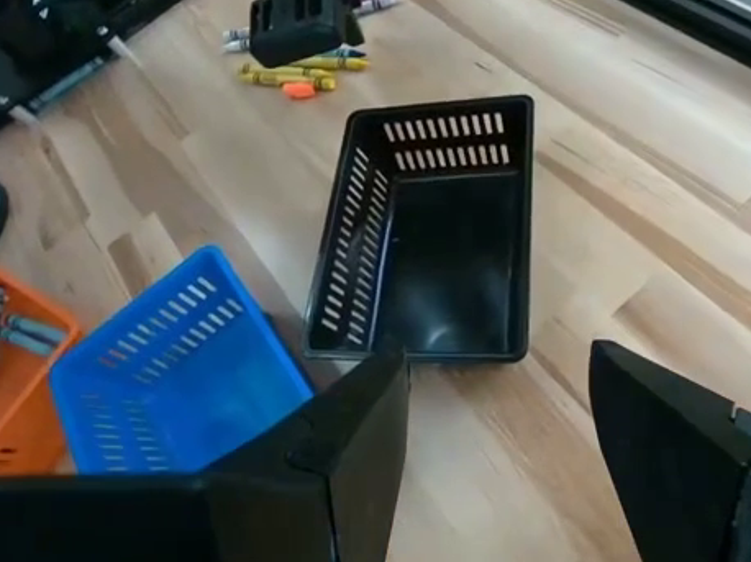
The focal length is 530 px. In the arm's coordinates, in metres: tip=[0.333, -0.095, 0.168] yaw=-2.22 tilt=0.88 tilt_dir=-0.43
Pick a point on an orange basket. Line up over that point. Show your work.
Orange basket: pixel (22, 449)
Spot straight below the gripper: (568, 474)
Offset right in the picture ≈ -0.298 m
Offset up in the picture ≈ 0.015 m
Picture right, in the arm's axes = (cos(yaw), sin(yaw)) = (cos(-2.22), sin(-2.22)) = (-0.605, -0.797)
Picture up, in the arm's axes = (-sin(yaw), cos(yaw)) = (0.797, -0.605)
Move = offset right · picture right + offset up · picture up = -0.298 · (-0.605, -0.797) + 0.015 · (0.797, -0.605) = (0.192, 0.228) m
Target = tip + move = (0.333, -0.095) + (0.192, 0.228) = (0.525, 0.133) m
Distance to move = √(0.192² + 0.228²) = 0.298 m
Lined up before moving (within 0.02 m)? 0.298 ≥ 0.02, so no
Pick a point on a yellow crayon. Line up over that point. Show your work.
Yellow crayon: pixel (350, 64)
Spot straight below the gripper: (568, 474)
Offset right in the picture ≈ -0.139 m
Offset up in the picture ≈ 0.307 m
Picture right, in the arm's axes = (cos(yaw), sin(yaw)) = (cos(-2.22), sin(-2.22)) = (-0.605, -0.797)
Picture up, in the arm's axes = (-sin(yaw), cos(yaw)) = (0.797, -0.605)
Move = offset right · picture right + offset up · picture up = -0.139 · (-0.605, -0.797) + 0.307 · (0.797, -0.605) = (0.329, -0.075) m
Target = tip + move = (0.333, -0.095) + (0.329, -0.075) = (0.662, -0.170) m
Distance to move = √(0.329² + (-0.075)²) = 0.337 m
Lined up before moving (within 0.02 m)? 0.337 ≥ 0.02, so no
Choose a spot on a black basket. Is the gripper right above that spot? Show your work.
Black basket: pixel (422, 272)
Spot straight below the gripper: (568, 474)
Offset right in the picture ≈ -0.076 m
Offset up in the picture ≈ 0.118 m
Picture right, in the arm's axes = (cos(yaw), sin(yaw)) = (cos(-2.22), sin(-2.22)) = (-0.605, -0.797)
Picture up, in the arm's axes = (-sin(yaw), cos(yaw)) = (0.797, -0.605)
Move = offset right · picture right + offset up · picture up = -0.076 · (-0.605, -0.797) + 0.118 · (0.797, -0.605) = (0.140, -0.011) m
Target = tip + move = (0.333, -0.095) + (0.140, -0.011) = (0.473, -0.106) m
Distance to move = √(0.140² + (-0.011)²) = 0.140 m
Lined up (within 0.02 m)? 0.140 ≥ 0.02, so no
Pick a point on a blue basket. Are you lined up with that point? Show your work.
Blue basket: pixel (181, 379)
Spot straight below the gripper: (568, 474)
Offset right in the picture ≈ -0.232 m
Offset up in the picture ≈ 0.060 m
Picture right, in the arm's axes = (cos(yaw), sin(yaw)) = (cos(-2.22), sin(-2.22)) = (-0.605, -0.797)
Picture up, in the arm's axes = (-sin(yaw), cos(yaw)) = (0.797, -0.605)
Move = offset right · picture right + offset up · picture up = -0.232 · (-0.605, -0.797) + 0.060 · (0.797, -0.605) = (0.188, 0.149) m
Target = tip + move = (0.333, -0.095) + (0.188, 0.149) = (0.521, 0.054) m
Distance to move = √(0.188² + 0.149²) = 0.240 m
Lined up (within 0.02 m)? 0.240 ≥ 0.02, so no
